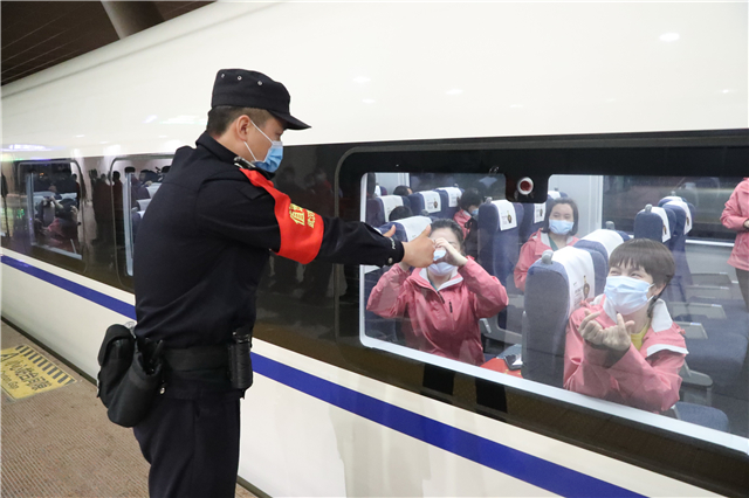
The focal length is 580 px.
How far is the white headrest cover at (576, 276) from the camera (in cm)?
165.0
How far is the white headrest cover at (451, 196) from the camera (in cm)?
177.8
